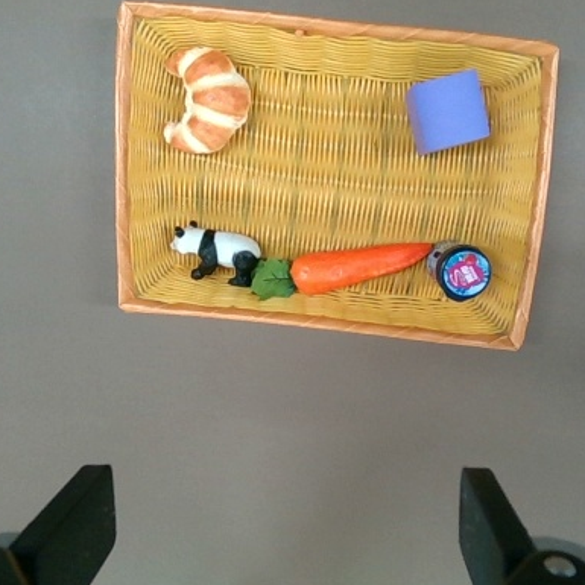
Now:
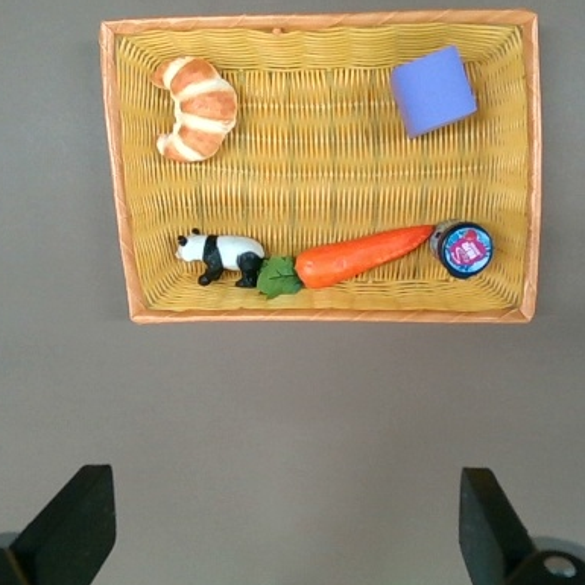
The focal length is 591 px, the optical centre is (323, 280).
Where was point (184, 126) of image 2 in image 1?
[194, 117]
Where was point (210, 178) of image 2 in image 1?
[214, 172]
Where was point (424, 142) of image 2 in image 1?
[432, 160]
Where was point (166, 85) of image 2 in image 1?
[180, 73]
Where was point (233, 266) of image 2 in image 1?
[228, 263]
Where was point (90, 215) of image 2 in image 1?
[86, 195]
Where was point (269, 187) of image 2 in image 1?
[273, 188]
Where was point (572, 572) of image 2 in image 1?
on the gripper
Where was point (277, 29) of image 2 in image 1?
[300, 31]
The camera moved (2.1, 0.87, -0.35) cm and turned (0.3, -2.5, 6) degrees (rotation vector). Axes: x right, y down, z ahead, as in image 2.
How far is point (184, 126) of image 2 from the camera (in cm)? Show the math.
Same point in image 1: (194, 117)
Lens distortion: small
Without the rotation = (194, 117) rotated by (-0.3, 2.5, -6) degrees = (205, 135)
Shift in x = 205 - 184 = 21 px
Pixels from centre = 205 - 323 = -118 px
Depth = (focal length * move right - pixels from centre * move ahead) / shift = (591 * 2.1 - (-118) * (-0.35)) / 21 = (1241.1 - 41.3) / 21 = 1199.8 / 21 = 57.1 cm
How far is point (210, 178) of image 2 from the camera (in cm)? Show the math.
Same point in image 1: (214, 172)
Lens distortion: small
Without the rotation = (214, 172) rotated by (-0.3, 2.5, -6) degrees = (230, 187)
Shift in x = 230 - 210 = 20 px
Pixels from centre = 230 - 323 = -93 px
Depth = (focal length * move right - pixels from centre * move ahead) / shift = (591 * 2.1 - (-93) * (-0.35)) / 20 = (1241.1 - 32.55) / 20 = 1208.55 / 20 = 60.4 cm
